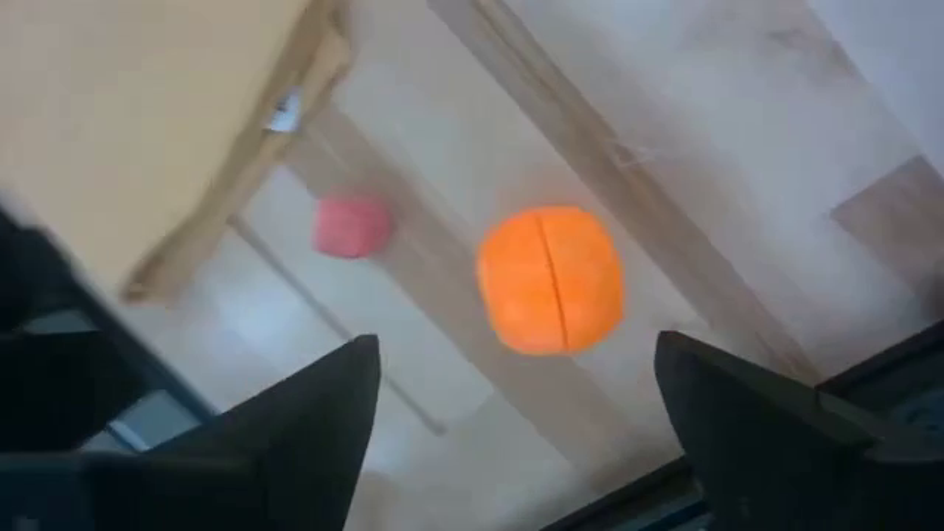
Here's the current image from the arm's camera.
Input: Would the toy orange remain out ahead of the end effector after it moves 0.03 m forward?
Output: yes
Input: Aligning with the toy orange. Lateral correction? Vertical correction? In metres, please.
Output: 0.013 m to the right; 0.005 m up
